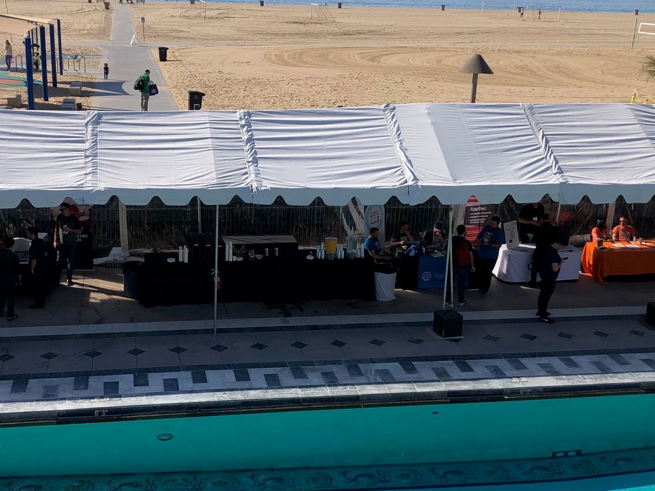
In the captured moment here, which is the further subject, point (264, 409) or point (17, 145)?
point (17, 145)

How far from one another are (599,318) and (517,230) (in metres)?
2.78

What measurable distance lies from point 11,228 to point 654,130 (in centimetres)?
1147

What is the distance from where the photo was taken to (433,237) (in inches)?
576

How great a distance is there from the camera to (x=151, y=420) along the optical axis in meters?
9.61

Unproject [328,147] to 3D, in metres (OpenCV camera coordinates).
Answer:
(0.01, -1.51, 12.51)

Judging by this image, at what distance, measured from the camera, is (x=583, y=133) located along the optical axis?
13.6 m

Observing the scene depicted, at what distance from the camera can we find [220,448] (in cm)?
956

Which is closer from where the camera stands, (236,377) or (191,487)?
(191,487)

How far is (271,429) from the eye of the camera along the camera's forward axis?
9.87 m

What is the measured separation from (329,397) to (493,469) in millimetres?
2171

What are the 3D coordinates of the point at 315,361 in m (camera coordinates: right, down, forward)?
(-0.17, 1.64, 11.30)

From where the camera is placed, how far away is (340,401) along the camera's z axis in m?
10.2

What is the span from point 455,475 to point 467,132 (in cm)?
581

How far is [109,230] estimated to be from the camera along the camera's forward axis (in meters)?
15.0

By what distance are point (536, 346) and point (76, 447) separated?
6829 mm

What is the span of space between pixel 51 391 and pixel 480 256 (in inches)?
306

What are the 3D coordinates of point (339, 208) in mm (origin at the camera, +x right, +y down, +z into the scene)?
(226, -708, 15683)

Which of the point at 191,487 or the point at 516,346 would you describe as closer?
the point at 191,487

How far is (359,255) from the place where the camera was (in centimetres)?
1417

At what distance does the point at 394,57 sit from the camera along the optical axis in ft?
163
